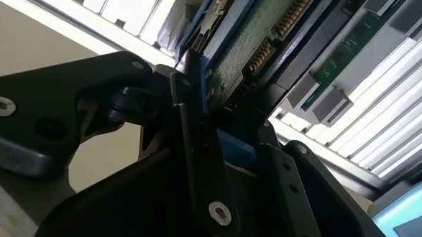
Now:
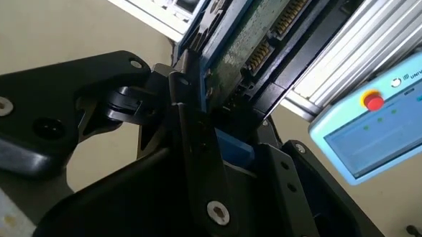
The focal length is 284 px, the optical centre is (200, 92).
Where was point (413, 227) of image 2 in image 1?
out of view
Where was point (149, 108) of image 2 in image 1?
on the gripper
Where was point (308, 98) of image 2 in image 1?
[368, 169]
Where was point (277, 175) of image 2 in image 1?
on the gripper
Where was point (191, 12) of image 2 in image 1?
hidden
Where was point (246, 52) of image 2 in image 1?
moved
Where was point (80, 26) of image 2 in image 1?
hidden
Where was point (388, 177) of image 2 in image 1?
hidden
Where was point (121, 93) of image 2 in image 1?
moved
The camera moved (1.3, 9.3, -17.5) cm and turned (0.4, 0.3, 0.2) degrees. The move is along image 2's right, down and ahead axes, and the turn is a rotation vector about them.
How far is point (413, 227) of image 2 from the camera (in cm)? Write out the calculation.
Match in image 1: out of view, so can't triangulate
Depth by eye: about 203.7 cm
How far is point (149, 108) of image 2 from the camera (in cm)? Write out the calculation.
Match in image 1: it moves with the camera, so can't triangulate
Depth by eye: about 10.4 cm
